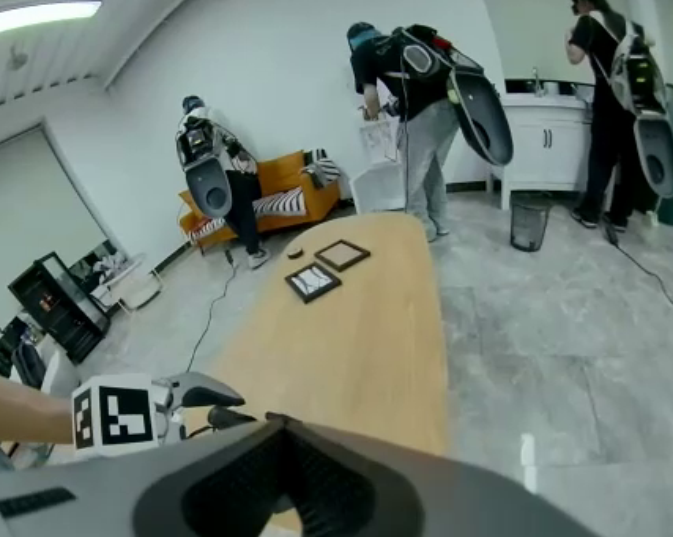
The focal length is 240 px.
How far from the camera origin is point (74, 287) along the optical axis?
1.52 m

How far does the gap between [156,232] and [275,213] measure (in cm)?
193.6

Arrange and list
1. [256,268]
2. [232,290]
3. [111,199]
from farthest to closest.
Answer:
[111,199]
[256,268]
[232,290]

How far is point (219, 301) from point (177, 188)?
2.07 metres

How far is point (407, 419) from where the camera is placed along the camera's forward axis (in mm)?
291

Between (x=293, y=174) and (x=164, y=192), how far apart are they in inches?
76.99

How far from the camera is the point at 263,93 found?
6.234 ft

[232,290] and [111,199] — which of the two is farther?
[111,199]

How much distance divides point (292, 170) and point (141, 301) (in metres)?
1.99

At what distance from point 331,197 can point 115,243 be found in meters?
2.59

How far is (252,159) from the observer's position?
7.199 feet

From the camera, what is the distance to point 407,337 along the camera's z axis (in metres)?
0.42

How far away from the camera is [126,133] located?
217.3 cm

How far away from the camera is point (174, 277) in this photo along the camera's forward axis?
2.27 meters

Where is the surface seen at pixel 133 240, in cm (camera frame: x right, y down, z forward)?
(-247.3, -45.3, 234.3)

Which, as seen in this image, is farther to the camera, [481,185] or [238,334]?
[481,185]

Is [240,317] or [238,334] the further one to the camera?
[240,317]

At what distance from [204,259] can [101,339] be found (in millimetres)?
1405

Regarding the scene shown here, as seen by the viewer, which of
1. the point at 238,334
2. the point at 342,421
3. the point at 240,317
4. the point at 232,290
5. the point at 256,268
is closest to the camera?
the point at 342,421

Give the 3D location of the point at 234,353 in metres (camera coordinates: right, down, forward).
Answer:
(-0.232, 0.191, 0.485)

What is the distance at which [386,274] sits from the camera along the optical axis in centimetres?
58.8

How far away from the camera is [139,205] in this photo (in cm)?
240.4

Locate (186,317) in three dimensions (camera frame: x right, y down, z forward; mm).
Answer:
(-1085, 332, 1496)
